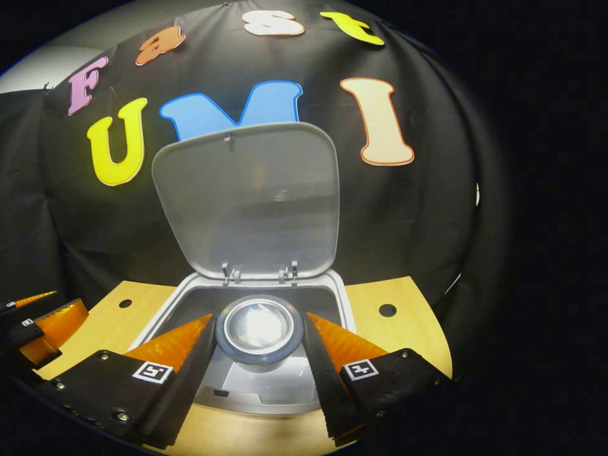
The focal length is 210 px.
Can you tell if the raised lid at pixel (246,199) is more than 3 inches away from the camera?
Yes

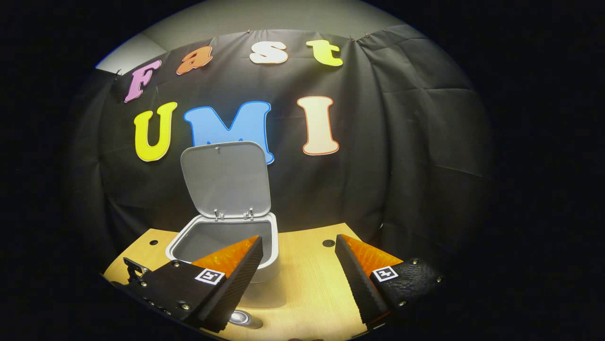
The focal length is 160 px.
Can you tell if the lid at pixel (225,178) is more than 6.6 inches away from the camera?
Yes

